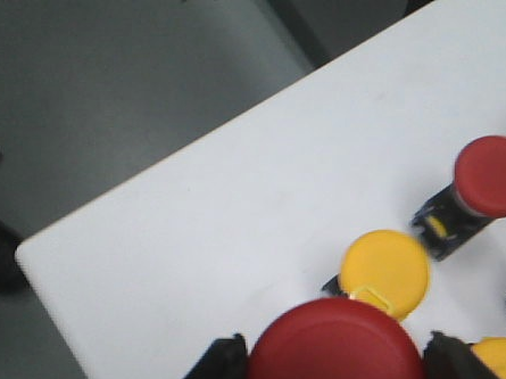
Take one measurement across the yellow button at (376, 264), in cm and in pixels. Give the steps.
Real size ≈ 3.6 cm
Edge pixels: (347, 251), (426, 288)
Apparent size = √((426 - 347)² + (288 - 251)²) = 87 px
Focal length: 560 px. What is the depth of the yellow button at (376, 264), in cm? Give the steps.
Distance from the camera = focal length × real size / apparent size = 560 × 3.6 / 87 = 23.2 cm
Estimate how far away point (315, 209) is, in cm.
31.5
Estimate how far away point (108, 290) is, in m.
0.291
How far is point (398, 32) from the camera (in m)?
0.347
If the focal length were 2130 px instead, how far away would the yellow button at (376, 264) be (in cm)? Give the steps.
Distance from the camera = focal length × real size / apparent size = 2130 × 3.6 / 87 = 88.1 cm
